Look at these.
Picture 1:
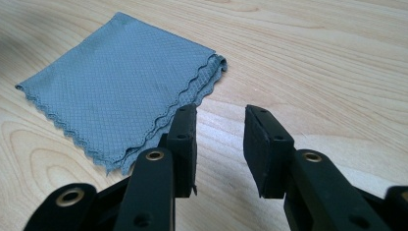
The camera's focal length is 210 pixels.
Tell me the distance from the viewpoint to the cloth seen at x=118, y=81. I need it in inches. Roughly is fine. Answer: 7 in.
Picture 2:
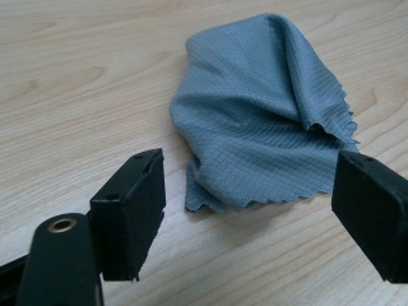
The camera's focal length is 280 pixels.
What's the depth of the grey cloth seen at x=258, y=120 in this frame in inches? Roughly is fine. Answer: 6 in.
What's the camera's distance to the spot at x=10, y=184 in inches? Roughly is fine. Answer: 6 in.
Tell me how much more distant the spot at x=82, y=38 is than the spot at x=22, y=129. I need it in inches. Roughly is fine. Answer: 2 in.
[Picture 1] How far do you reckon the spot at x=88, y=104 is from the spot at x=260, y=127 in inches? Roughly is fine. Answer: 6 in.
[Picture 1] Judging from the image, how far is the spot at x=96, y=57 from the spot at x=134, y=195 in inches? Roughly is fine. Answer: 7 in.
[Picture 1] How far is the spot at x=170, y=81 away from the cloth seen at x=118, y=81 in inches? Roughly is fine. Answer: 2 in.
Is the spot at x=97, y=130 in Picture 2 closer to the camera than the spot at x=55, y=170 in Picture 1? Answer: Nope.
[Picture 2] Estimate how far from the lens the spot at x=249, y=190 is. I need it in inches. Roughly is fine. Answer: 5 in.
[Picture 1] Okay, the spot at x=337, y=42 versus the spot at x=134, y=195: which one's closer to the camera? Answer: The spot at x=134, y=195.
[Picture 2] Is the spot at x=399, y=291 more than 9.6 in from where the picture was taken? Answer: Nope.
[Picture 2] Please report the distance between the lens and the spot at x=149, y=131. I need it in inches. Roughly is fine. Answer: 7 in.
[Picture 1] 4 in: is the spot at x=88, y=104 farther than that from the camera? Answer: Yep.
